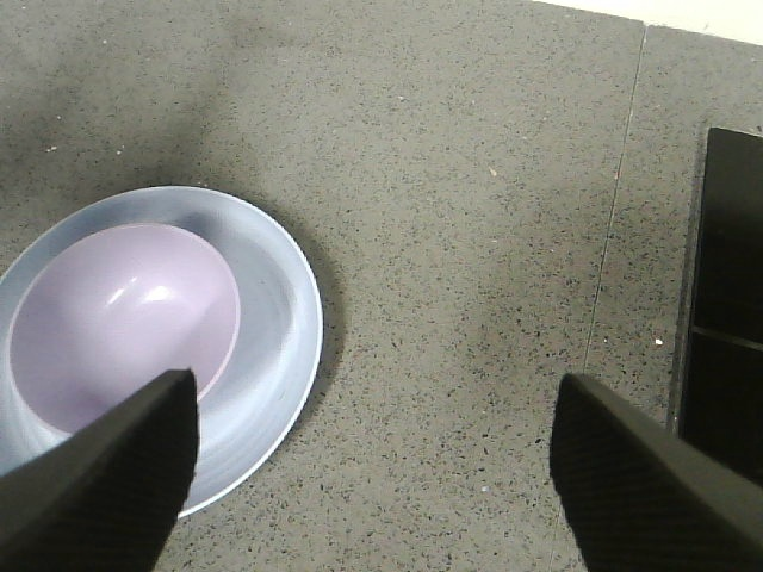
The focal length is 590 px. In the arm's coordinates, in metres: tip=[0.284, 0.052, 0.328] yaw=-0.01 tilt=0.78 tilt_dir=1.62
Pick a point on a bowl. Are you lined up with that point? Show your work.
Bowl: at (136, 303)
Where the gripper would land, going straight down: (395, 486)
Offset right in the image ~ -0.179 m
Offset up in the image ~ 0.117 m
Image right, in the arm's axes = (cos(yaw), sin(yaw)) = (cos(-0.01), sin(-0.01)) = (1.000, -0.010)
Image up, in the arm's axes = (-sin(yaw), cos(yaw)) = (0.010, 1.000)
Move = offset right * image right + offset up * image up = -0.179 * (1.000, -0.010) + 0.117 * (0.010, 1.000) = (-0.178, 0.119) m
New position = tip + move = (0.284, 0.052) + (-0.178, 0.119) = (0.106, 0.171) m
Length of the move = sqrt((-0.178)**2 + 0.119**2) = 0.214 m
Lined up (within 0.02 m)? 0.214 >= 0.02, so no
